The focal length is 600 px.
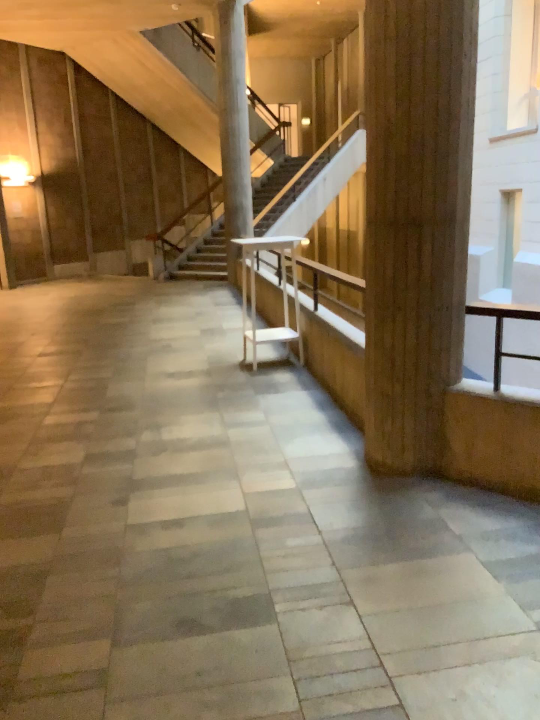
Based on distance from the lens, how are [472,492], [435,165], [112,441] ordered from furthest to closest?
1. [112,441]
2. [472,492]
3. [435,165]

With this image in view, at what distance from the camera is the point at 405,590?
2387mm

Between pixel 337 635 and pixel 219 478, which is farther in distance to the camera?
pixel 219 478

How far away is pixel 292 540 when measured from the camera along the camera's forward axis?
2.77m

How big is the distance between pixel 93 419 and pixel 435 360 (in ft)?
8.38

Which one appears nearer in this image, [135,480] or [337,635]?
[337,635]

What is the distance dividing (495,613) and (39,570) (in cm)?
186

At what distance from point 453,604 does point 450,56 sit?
2.40m

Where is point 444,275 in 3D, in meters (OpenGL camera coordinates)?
(0.90, 0.39, -3.10)

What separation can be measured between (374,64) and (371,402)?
176cm

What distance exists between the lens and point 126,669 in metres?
2.03

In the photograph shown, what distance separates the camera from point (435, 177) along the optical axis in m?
2.97

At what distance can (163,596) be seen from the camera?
7.86ft

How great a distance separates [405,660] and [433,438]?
1.47 metres

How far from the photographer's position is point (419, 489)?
10.6 ft

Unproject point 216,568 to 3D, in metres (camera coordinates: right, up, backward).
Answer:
(-0.22, -0.92, -2.58)

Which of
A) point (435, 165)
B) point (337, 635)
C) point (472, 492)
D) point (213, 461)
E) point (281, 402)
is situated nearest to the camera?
point (337, 635)

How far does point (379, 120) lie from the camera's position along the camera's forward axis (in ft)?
9.91

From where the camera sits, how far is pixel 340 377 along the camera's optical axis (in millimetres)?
4336

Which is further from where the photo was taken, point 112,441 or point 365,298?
point 112,441

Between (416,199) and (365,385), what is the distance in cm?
108

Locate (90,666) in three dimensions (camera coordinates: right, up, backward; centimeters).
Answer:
(-61, -106, -205)

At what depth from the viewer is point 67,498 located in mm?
3256
